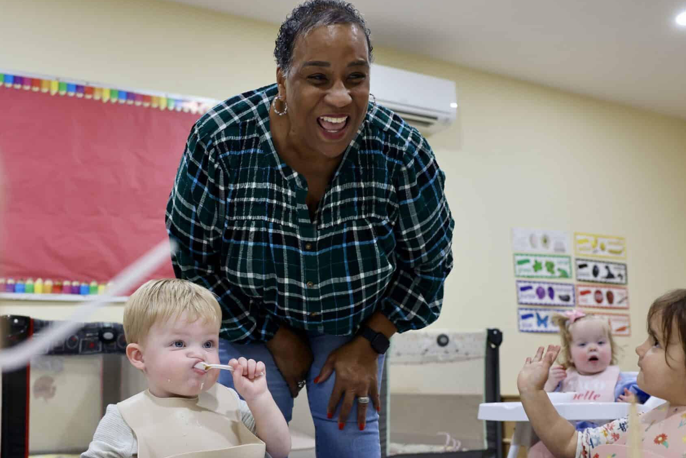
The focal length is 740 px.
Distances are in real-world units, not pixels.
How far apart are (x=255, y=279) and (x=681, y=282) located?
16.1ft

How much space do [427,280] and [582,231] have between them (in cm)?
369

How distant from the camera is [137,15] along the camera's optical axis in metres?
3.65

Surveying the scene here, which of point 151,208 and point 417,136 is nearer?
point 417,136

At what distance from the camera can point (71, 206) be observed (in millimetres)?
3292

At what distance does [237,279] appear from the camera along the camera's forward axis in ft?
5.45

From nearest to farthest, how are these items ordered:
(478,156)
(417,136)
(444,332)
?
(417,136) → (444,332) → (478,156)

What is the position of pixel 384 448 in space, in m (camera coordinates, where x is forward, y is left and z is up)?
(2.82, -0.16, -0.84)

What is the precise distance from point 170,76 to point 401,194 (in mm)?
2308

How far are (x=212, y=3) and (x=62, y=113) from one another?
0.99 m

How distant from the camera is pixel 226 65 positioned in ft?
12.8

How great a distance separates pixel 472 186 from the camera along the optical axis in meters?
4.71

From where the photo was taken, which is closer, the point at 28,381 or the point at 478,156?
the point at 28,381

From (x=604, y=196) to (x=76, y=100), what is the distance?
3706 mm

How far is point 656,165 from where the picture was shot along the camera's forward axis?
5763mm

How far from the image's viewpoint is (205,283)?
67.0 inches

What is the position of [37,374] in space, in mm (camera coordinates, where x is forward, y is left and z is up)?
(2384, 1021, -485)

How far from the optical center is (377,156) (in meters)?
1.71

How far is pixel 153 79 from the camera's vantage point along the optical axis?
363 cm

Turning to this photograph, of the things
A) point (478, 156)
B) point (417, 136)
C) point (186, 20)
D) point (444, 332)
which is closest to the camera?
point (417, 136)

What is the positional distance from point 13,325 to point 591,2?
3261 mm

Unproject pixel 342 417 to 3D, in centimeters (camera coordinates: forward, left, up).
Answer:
(167, 0, -43)

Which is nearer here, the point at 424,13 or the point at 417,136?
the point at 417,136
